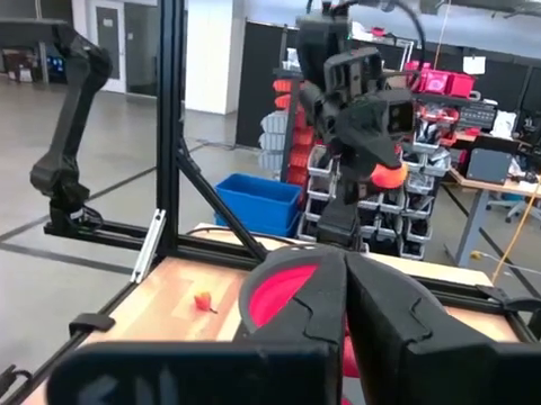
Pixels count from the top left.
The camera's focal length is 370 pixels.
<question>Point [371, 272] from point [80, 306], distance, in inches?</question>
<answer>86.5 inches.</answer>
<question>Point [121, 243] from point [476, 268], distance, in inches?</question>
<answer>114.7 inches.</answer>
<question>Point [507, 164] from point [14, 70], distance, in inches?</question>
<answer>280.9 inches.</answer>
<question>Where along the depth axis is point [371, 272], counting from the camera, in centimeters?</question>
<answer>8.6 centimeters.</answer>
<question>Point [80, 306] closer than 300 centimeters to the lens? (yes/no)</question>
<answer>Yes.</answer>
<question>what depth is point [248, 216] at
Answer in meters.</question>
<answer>2.529 meters.</answer>
